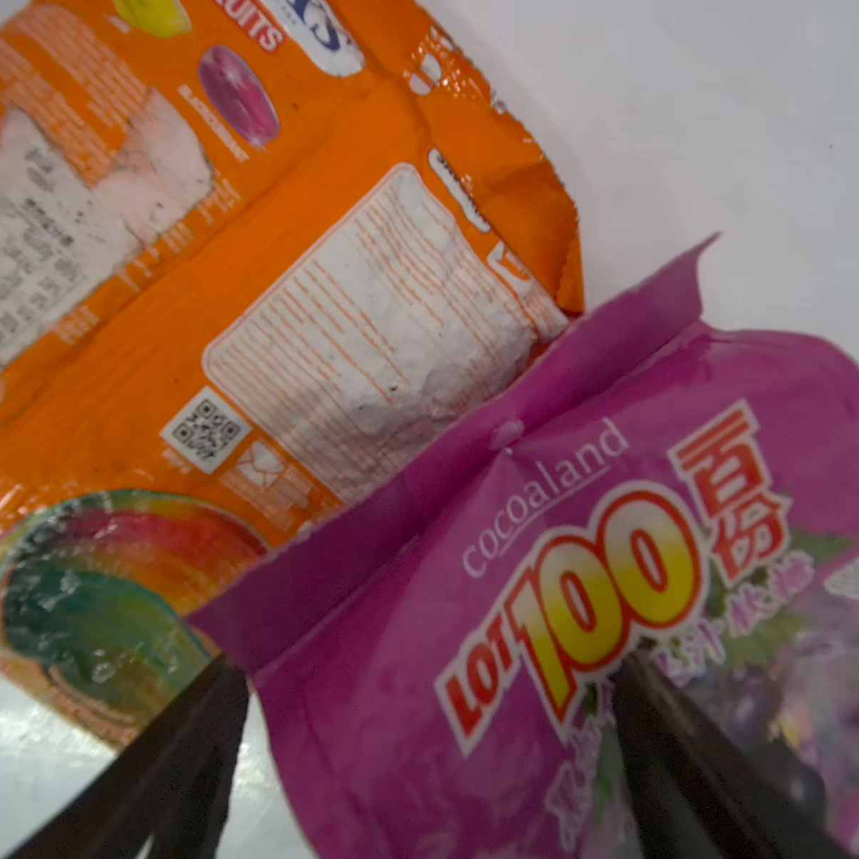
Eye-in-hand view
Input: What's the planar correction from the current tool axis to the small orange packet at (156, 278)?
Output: It's 5.3 cm to the left and 6.8 cm up.
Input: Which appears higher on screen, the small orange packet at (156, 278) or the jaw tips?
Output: The small orange packet at (156, 278) is higher in the picture.
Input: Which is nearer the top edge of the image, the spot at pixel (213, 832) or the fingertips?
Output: The fingertips are closer to the top edge than the spot at pixel (213, 832).
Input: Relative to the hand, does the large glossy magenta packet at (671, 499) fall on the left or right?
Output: Pretty sure it's right.
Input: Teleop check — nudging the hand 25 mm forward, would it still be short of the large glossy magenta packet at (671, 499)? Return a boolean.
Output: False
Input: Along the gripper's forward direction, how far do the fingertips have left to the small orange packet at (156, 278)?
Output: It's 3.0 cm.
